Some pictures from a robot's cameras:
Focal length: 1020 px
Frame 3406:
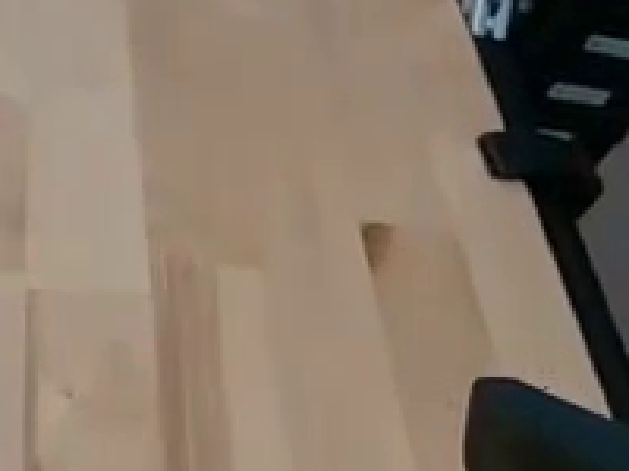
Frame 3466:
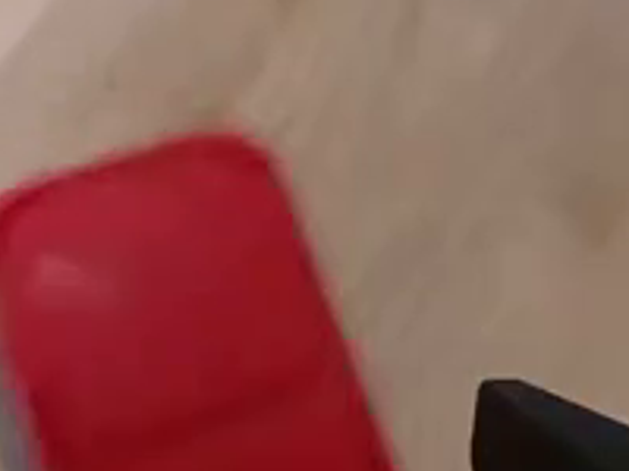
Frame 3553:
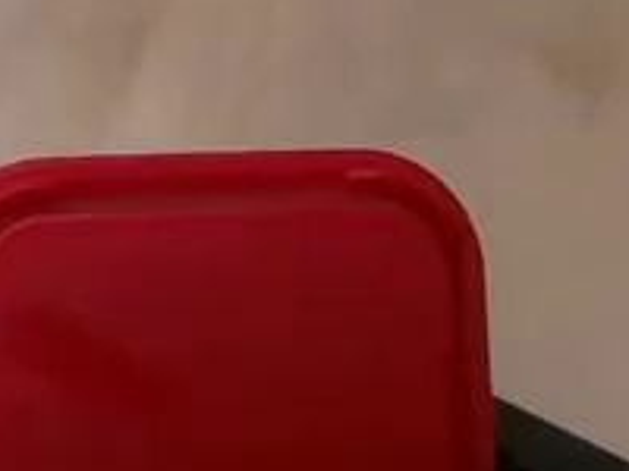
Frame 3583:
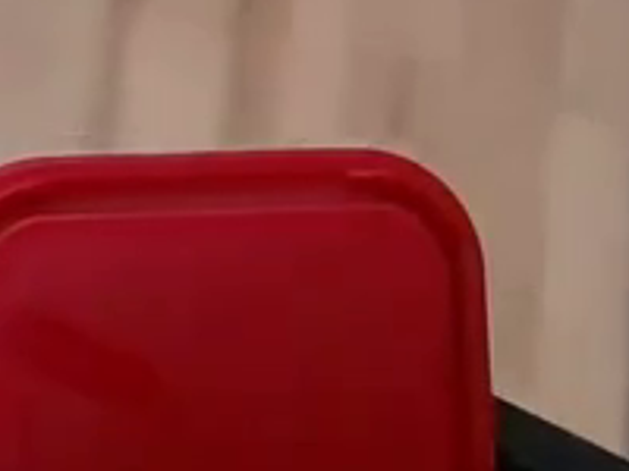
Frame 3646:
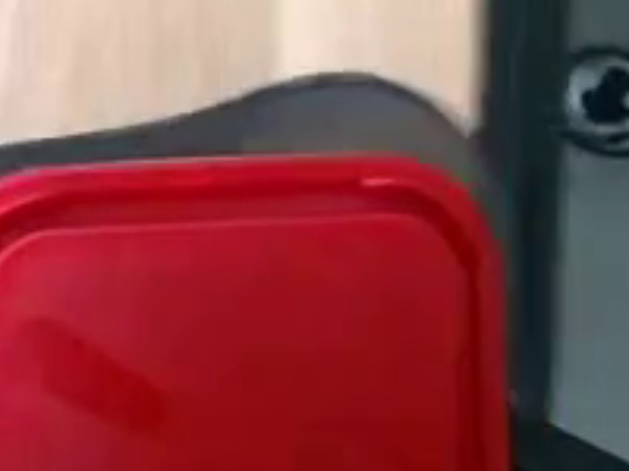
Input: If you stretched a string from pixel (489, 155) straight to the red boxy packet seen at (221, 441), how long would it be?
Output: about 16.3 cm
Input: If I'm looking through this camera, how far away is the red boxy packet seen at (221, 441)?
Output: about 8.2 cm
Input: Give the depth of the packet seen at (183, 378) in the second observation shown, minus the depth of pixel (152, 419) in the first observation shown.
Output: -20.8 cm
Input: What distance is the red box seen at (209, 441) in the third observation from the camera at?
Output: about 8.1 cm
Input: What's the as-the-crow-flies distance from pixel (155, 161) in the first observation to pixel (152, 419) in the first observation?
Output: about 12.1 cm
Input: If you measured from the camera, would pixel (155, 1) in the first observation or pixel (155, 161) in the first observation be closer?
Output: pixel (155, 161) in the first observation
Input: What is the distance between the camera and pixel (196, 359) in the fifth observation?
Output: about 8.2 cm
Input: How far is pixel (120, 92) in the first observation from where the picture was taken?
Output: about 43.7 cm
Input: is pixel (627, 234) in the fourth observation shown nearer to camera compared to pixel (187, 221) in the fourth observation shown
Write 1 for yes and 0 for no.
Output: 0
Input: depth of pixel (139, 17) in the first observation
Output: about 47.3 cm
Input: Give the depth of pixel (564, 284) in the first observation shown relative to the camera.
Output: about 46.8 cm
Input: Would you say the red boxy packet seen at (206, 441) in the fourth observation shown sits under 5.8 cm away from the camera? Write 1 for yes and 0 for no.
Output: 0
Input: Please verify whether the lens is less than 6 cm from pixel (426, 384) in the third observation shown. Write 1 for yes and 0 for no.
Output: 0
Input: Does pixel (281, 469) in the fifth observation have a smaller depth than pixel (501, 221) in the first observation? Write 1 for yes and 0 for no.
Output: 1
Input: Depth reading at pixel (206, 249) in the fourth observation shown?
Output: about 8.3 cm
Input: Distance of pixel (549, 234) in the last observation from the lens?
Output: about 24.0 cm
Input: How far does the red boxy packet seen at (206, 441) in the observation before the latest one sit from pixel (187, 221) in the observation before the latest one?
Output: about 1.8 cm
